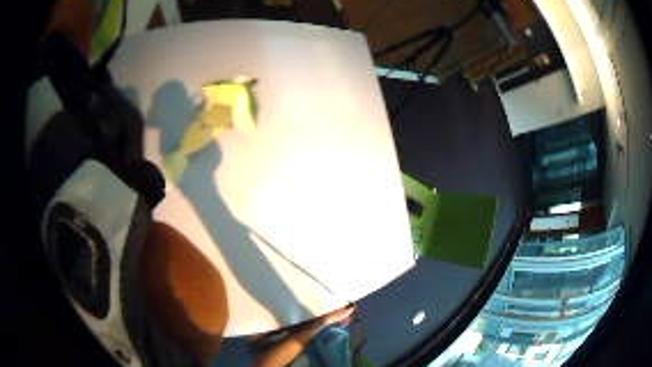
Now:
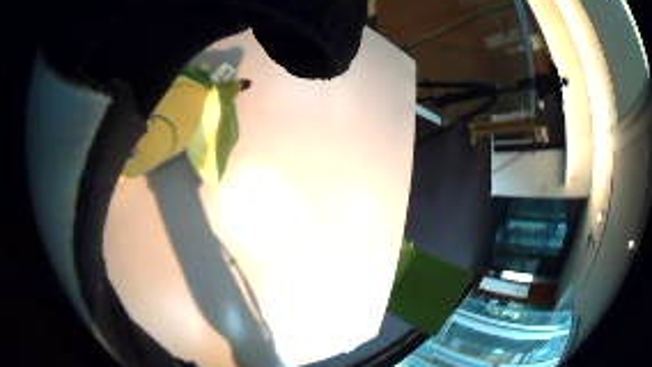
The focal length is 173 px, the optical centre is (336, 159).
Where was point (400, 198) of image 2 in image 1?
[380, 124]
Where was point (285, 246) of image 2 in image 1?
[307, 162]
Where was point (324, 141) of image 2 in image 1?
[314, 97]
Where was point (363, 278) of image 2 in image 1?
[371, 186]
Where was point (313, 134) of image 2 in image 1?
[306, 95]
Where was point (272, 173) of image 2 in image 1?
[289, 120]
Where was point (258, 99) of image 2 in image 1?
[271, 85]
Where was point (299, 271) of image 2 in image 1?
[320, 180]
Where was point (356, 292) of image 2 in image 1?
[370, 199]
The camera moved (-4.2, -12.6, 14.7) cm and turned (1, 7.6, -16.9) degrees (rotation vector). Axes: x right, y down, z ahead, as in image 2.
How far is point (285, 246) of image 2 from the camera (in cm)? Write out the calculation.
Match in image 1: (307, 162)
Lens distortion: too large to triangulate
Depth by eye ≈ 20.7 cm
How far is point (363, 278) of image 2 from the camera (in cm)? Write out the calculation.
Match in image 1: (371, 186)
Lens distortion: too large to triangulate
Depth by eye ≈ 27.0 cm
